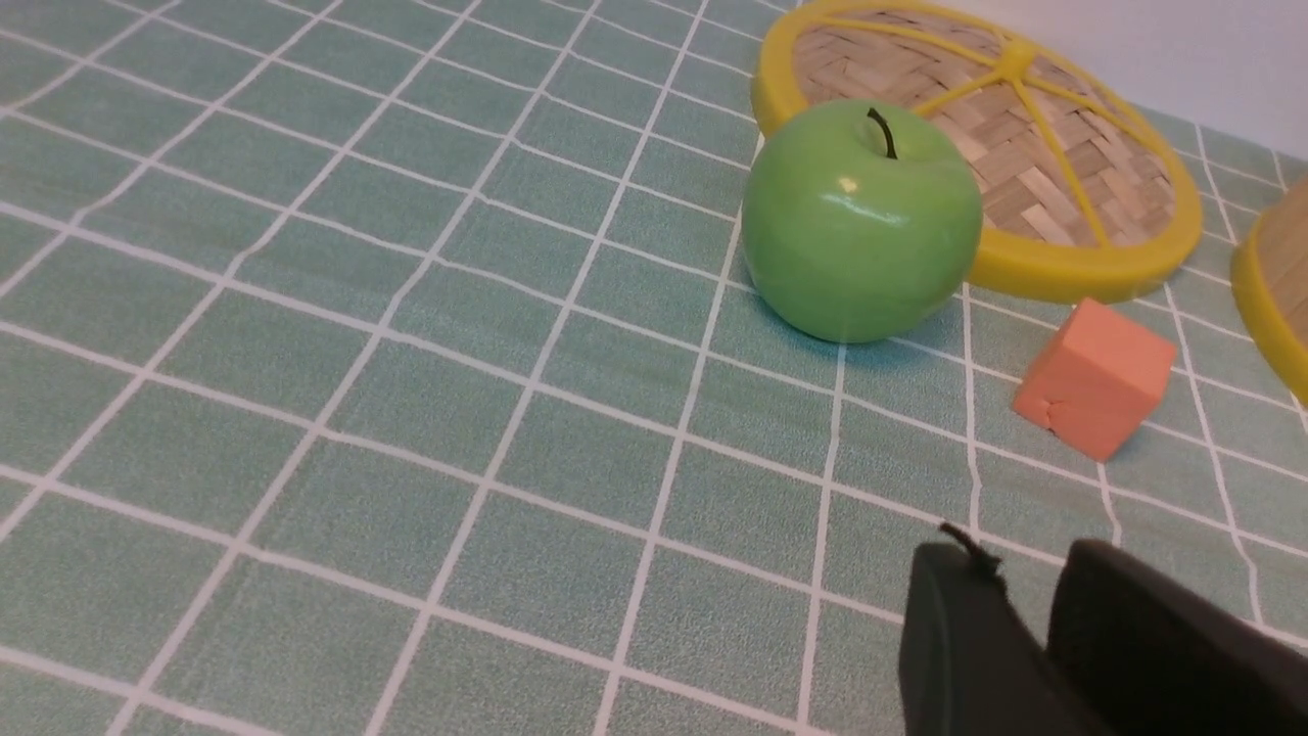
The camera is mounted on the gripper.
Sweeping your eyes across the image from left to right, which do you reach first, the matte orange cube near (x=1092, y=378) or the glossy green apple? The glossy green apple.
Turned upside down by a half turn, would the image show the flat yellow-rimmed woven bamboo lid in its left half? Yes.
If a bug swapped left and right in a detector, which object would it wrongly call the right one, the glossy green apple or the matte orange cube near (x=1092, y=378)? The glossy green apple.
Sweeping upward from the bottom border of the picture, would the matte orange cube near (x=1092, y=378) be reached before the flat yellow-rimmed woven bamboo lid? Yes.
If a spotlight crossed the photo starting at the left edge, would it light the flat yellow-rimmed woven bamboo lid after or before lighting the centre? After.
